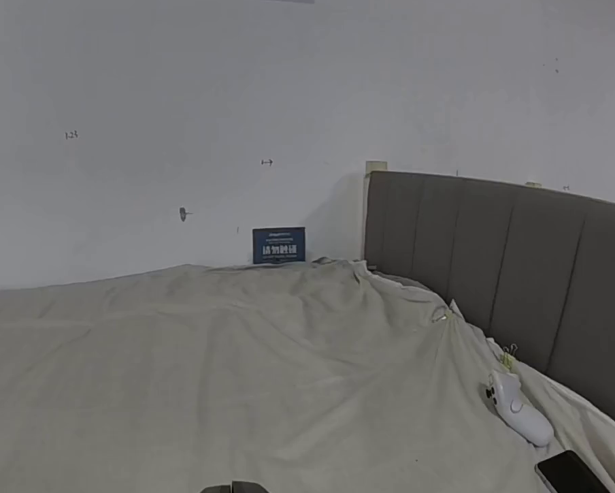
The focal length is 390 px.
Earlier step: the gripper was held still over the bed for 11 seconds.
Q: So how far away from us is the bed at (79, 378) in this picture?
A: 0.504m
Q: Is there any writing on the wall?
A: Yes, there are small handwritten marks on the wall.
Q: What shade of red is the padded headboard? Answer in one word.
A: Grey
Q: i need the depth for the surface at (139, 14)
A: 1.020m
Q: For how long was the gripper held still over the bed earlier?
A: For 11 seconds
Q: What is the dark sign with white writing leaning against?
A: The sign is leaning against the wall.
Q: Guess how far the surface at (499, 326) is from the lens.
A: 0.650m
